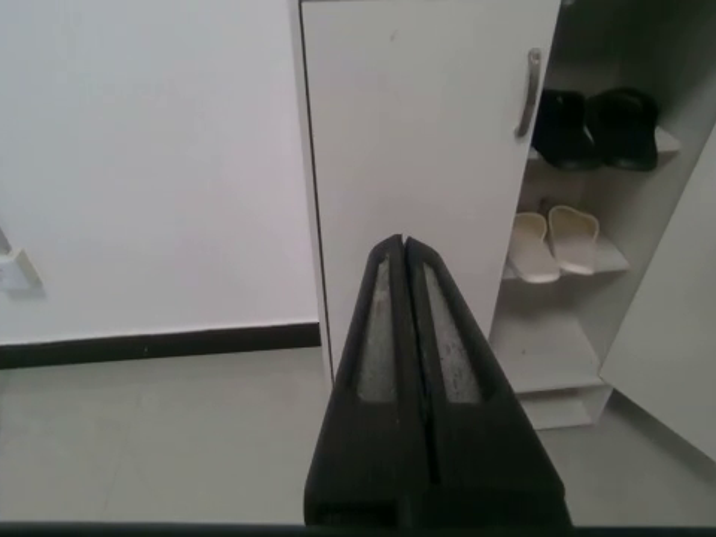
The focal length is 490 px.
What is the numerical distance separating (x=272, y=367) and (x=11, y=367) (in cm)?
55.0

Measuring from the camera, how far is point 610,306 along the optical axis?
80.9cm

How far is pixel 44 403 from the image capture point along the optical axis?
0.976 m

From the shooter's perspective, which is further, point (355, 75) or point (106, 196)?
point (106, 196)

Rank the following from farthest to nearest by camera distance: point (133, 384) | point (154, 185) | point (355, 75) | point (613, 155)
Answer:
1. point (133, 384)
2. point (154, 185)
3. point (613, 155)
4. point (355, 75)

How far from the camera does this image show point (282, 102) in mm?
744

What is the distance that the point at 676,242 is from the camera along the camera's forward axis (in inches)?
24.84

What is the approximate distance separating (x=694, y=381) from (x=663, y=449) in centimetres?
28.1

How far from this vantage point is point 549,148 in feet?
1.942

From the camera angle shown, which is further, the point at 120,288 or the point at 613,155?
the point at 120,288

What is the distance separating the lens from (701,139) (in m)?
0.586

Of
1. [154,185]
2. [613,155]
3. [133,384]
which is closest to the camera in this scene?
[613,155]

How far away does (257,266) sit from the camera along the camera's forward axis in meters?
0.931

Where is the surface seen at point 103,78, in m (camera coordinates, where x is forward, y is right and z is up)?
(0.704, -0.363, 0.271)

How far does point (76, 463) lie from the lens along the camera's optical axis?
2.891ft

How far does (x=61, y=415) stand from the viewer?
3.134 ft

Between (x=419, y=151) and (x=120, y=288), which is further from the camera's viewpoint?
(x=120, y=288)

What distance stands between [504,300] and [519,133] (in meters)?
0.521

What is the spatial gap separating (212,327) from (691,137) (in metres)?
0.872

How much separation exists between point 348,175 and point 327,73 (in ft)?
0.348

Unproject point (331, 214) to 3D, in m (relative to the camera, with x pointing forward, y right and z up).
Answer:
(0.545, -0.029, 0.060)

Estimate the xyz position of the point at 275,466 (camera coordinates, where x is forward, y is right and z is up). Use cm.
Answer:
(86.7, -14.7, -35.0)

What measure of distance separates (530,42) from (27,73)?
0.670m
